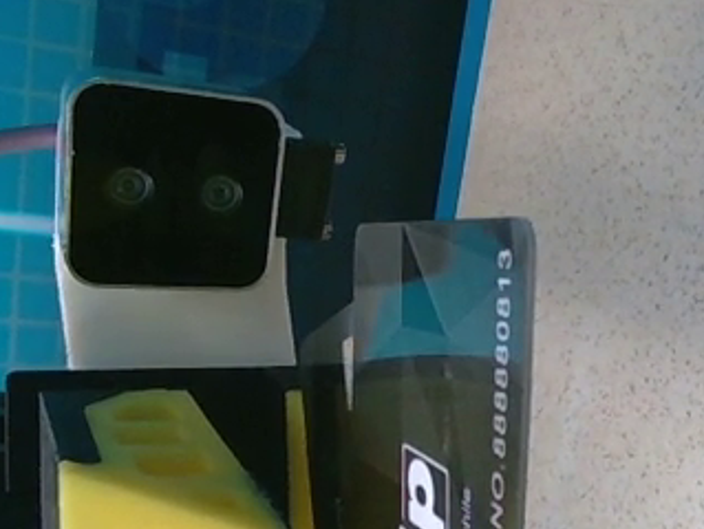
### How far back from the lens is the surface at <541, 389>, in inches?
22 inches

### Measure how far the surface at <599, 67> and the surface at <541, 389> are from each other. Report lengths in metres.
0.21 metres

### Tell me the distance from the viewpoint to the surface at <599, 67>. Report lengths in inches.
22 inches

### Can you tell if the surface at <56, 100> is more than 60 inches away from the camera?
No

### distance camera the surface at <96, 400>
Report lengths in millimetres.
162 millimetres

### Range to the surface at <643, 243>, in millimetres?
476 millimetres

